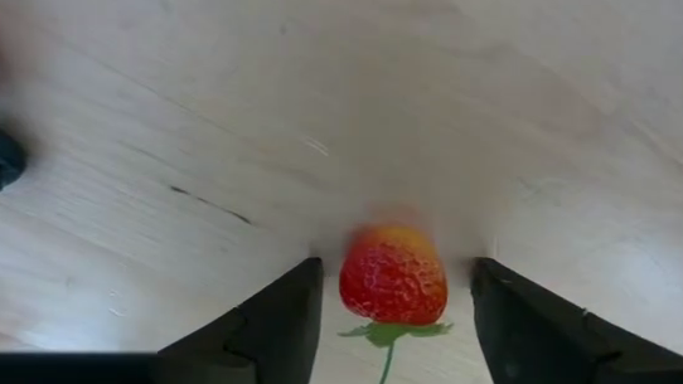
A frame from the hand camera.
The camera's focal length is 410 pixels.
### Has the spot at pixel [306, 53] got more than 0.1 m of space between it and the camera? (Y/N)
N

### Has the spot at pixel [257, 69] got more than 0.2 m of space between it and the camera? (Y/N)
N

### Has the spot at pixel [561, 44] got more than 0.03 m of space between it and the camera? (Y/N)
Y

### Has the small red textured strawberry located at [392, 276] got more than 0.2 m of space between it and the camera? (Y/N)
N

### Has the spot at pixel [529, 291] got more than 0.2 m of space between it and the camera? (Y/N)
N

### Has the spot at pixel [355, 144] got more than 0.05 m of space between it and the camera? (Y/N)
Y

